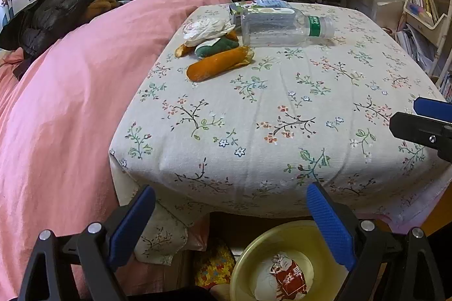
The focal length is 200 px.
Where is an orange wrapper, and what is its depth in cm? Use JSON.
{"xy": [218, 65], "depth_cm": 25.0}
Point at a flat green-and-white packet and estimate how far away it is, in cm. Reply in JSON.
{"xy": [257, 6], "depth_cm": 30.5}
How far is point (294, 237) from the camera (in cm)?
34.0
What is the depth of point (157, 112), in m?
0.221
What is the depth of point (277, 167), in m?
0.168
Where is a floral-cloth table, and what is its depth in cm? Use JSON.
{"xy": [290, 96], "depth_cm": 22.0}
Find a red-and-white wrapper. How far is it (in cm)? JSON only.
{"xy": [288, 278], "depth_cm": 38.5}
